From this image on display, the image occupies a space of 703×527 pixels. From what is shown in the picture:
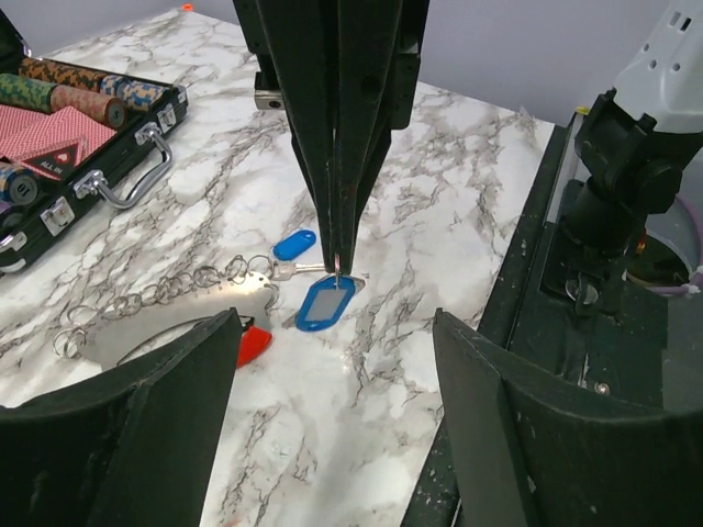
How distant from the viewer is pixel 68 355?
316mm

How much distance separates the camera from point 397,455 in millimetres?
292

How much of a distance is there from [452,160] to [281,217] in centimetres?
23.6

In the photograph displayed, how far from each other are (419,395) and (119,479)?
27.0 cm

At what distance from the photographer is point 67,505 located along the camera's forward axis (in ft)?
0.213

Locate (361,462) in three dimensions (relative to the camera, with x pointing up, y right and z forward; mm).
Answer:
(-130, 5, 286)

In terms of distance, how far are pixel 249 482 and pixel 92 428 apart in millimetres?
234

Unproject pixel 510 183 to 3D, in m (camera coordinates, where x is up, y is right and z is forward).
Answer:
(0.102, 0.188, 0.518)

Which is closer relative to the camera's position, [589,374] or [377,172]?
[377,172]

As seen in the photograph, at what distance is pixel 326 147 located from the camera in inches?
6.68

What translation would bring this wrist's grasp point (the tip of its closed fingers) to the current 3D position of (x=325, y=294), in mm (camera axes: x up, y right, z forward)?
(7, -7, 50)

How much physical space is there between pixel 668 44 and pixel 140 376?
1.288 ft

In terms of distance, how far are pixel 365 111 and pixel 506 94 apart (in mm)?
617

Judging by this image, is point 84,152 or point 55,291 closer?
point 55,291

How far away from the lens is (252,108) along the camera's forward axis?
1.903 ft

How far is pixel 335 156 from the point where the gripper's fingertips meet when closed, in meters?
0.068

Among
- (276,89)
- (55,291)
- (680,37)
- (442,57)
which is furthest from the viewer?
(442,57)

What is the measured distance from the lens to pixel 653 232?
480 millimetres

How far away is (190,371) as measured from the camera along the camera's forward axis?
0.346ft

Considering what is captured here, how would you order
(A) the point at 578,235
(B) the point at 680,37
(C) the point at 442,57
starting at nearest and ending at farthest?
(B) the point at 680,37 → (A) the point at 578,235 → (C) the point at 442,57

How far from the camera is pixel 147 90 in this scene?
1.636 feet

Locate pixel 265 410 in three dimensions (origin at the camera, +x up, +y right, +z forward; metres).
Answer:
(-0.100, -0.063, 0.304)

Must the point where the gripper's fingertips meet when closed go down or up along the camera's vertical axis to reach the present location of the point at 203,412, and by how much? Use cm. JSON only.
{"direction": "down", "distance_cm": 2.0}

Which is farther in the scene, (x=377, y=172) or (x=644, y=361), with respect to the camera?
(x=644, y=361)

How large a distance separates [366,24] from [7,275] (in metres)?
0.378

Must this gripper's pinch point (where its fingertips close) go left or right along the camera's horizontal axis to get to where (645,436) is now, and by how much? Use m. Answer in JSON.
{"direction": "right", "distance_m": 0.036}

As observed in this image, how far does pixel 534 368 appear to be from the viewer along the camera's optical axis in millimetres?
96
